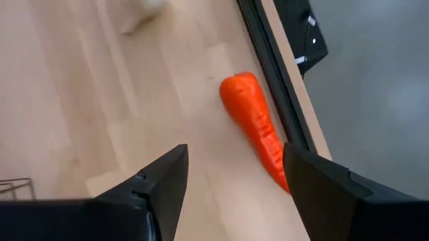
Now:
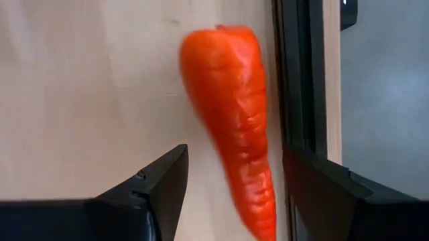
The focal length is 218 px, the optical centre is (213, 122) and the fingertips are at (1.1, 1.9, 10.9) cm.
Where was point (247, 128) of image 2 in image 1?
[260, 117]
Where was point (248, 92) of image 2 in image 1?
[255, 100]
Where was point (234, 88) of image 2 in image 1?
[248, 99]
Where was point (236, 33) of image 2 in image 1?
[244, 75]
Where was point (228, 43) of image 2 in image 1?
[241, 80]
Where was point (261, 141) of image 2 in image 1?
[269, 124]
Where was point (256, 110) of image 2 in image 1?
[262, 108]
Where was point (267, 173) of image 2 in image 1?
[277, 142]
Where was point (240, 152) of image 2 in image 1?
[259, 131]
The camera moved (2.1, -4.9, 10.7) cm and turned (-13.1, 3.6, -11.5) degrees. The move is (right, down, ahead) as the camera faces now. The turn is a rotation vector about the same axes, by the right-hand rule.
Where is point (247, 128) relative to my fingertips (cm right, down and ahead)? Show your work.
In image 1: (260, 117)
Lens distortion: small
Without the rotation = (260, 117) rotated by (13.1, -3.6, 11.5) degrees = (252, 75)
Disparity in y = 75 - 128 = -53 px
Pixels from centre = 75 - 122 = -47 px
Depth = (focal length * move down - pixels from centre * move ahead) / disparity = (218 * (-4.9) - (-47) * 10.7) / (-53) = (-1068.2 - (-502.9)) / (-53) = -565.3 / (-53) = 10.7 cm
Right of the camera = (x - centre x) * depth / focal length = (247 - 213) * 10.7 / 218 = 1.7 cm
Down from the camera = (y - centre y) * depth / focal length = (128 - 122) * 10.7 / 218 = 0.3 cm
From the fingertips = (right, down, depth) - fingertips = (1.7, 0.3, 10.7) - (1.1, 1.9, 10.9) = (0.6, -1.6, -0.2) cm
Would the fingertips close on that exact spot? maybe
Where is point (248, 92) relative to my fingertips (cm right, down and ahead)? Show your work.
In image 1: (255, 100)
Lens distortion: small, but the shift is too small to rely on once the turn is undone
Depth by eye ~ 10.4 cm
Right of the camera = (x - centre x) * depth / focal length = (248 - 213) * 10.4 / 218 = 1.7 cm
Down from the camera = (y - centre y) * depth / focal length = (92 - 122) * 10.4 / 218 = -1.4 cm
From the fingertips = (right, down, depth) - fingertips = (1.7, -1.4, 10.4) - (1.1, 1.9, 10.9) = (0.6, -3.3, -0.5) cm
Would the fingertips close on that exact spot? no
